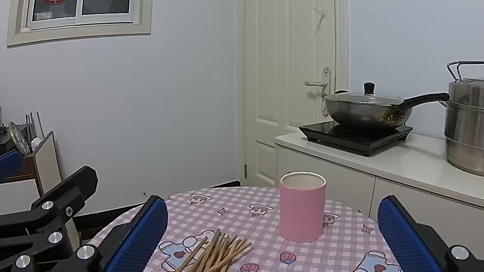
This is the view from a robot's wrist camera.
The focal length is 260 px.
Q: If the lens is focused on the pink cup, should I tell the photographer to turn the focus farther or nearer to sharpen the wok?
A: Farther
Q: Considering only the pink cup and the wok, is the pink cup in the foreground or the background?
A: The foreground
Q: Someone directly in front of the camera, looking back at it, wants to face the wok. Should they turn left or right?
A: Left
